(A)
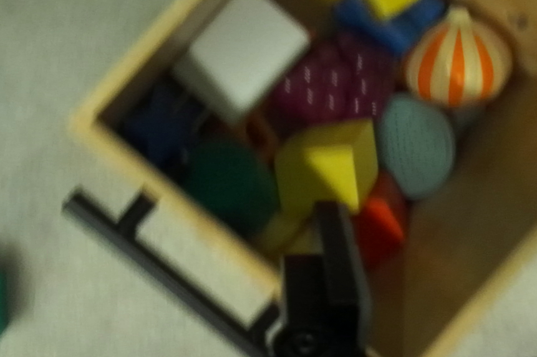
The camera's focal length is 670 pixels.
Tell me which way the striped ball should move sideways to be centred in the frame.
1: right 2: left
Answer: 2
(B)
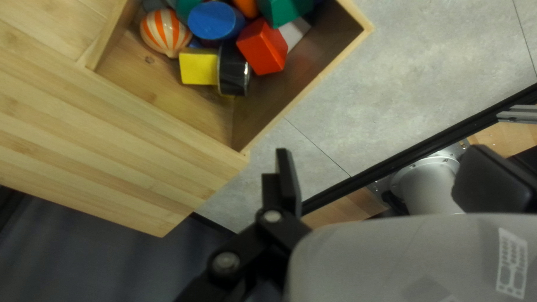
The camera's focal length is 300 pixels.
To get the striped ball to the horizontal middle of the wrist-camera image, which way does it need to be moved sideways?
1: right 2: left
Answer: 1
